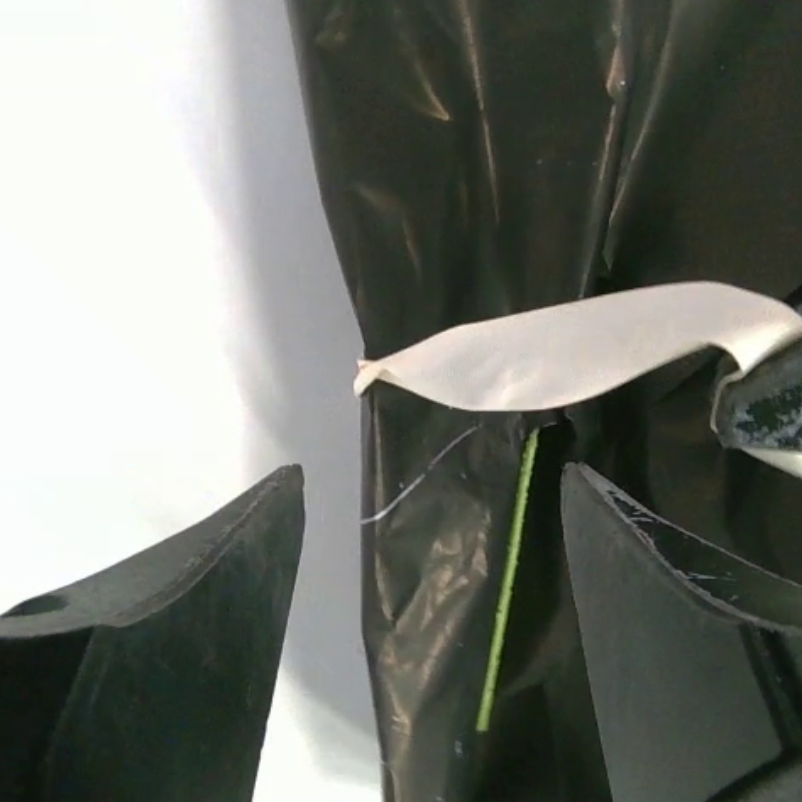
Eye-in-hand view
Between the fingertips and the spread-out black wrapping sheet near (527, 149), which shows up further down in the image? the fingertips
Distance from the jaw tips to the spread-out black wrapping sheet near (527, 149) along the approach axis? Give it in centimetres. 15.5 centimetres
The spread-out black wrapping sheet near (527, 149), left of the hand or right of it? right
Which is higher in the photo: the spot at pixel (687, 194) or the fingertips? the spot at pixel (687, 194)
